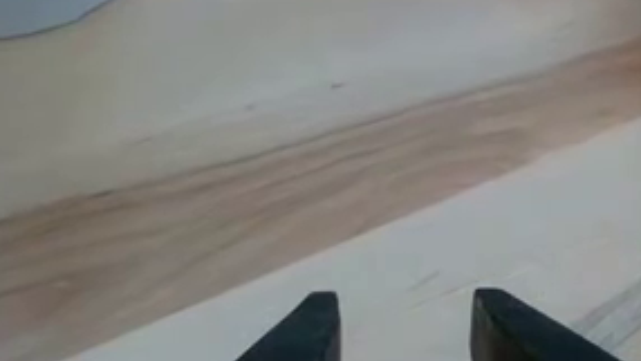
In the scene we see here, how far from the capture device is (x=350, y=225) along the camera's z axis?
0.578ft

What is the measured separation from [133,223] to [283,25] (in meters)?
0.07

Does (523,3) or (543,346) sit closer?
(543,346)

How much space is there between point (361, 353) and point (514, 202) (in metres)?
0.06

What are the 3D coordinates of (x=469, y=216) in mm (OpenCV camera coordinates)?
(39, 9, 187)

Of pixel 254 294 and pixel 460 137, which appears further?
pixel 460 137

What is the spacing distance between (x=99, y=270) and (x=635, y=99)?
169 millimetres

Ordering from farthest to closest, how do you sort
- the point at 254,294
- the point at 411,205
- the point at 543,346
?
the point at 411,205
the point at 254,294
the point at 543,346

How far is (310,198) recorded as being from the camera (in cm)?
17.6

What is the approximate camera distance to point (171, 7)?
190mm

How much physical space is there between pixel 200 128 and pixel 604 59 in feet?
0.44

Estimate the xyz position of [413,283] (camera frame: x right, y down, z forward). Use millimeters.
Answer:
(22, 25, 173)

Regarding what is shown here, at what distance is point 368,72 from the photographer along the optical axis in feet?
0.65

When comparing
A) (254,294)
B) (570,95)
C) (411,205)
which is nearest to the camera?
(254,294)

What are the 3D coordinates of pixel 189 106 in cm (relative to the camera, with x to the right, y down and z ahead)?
(-3.2, -1.8, 17.8)

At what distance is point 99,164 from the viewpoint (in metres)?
0.17

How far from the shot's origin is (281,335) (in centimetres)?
8.9

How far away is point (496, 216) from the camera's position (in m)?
0.19

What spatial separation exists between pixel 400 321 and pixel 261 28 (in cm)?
8.6

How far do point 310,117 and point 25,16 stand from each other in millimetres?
71

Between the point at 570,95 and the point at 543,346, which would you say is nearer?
the point at 543,346

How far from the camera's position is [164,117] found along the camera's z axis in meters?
0.17

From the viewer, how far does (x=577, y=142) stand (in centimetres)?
21.0
